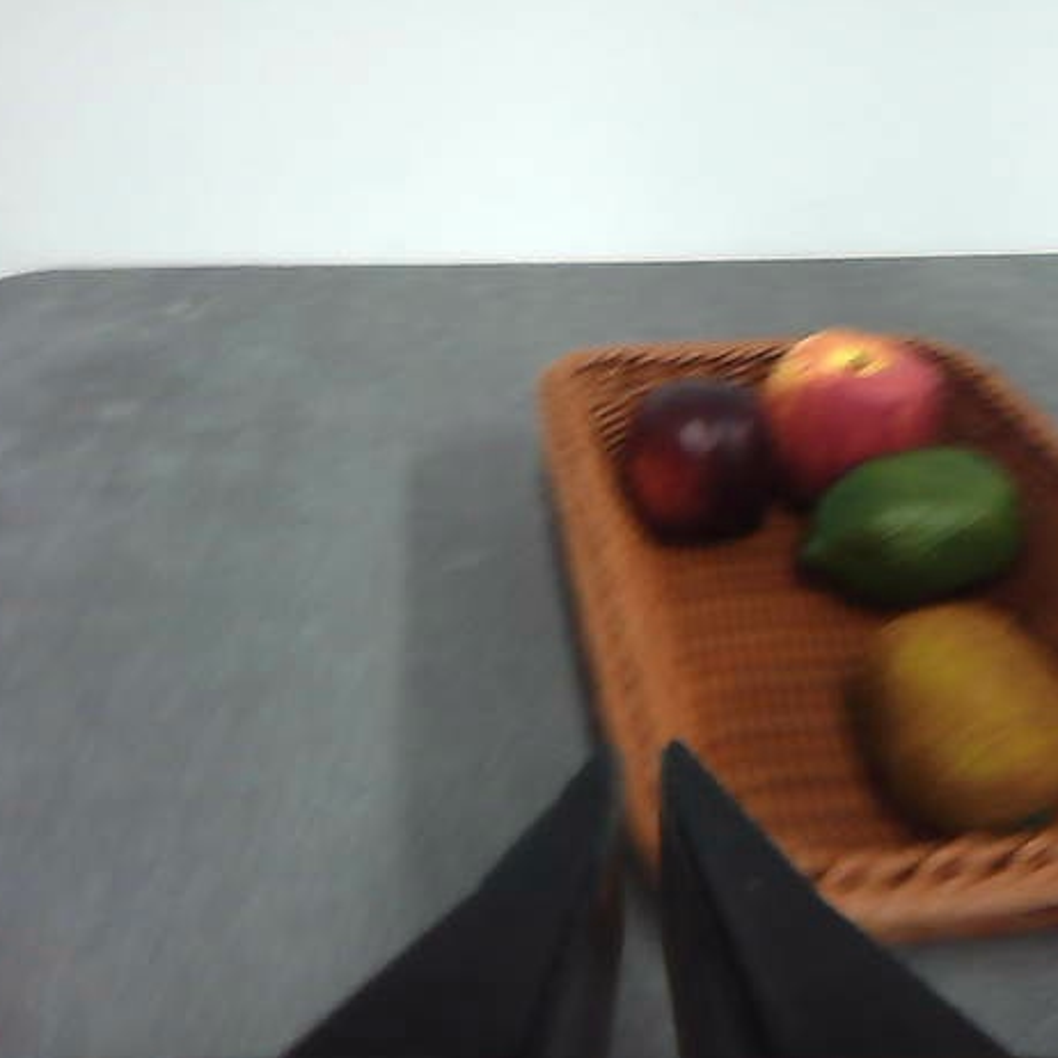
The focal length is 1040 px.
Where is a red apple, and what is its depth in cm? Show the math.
Position in the image: (850, 397)
Edge pixels: (772, 435), (929, 361)
Size in pixels = sqrt((929 - 772)**2 + (435 - 361)**2) = 174 px
Real size ~ 6.9 cm
Depth = focal length * real size / size in pixels = 1040 * 6.9 / 174 = 41.2 cm
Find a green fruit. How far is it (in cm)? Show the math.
Position in the image: (917, 525)
Edge pixels: (799, 556), (1017, 501)
Size in pixels = sqrt((1017 - 799)**2 + (556 - 501)**2) = 225 px
Real size ~ 7.9 cm
Depth = focal length * real size / size in pixels = 1040 * 7.9 / 225 = 36.5 cm
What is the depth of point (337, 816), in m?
0.305
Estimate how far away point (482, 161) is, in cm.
67.5
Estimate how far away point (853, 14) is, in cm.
66.3
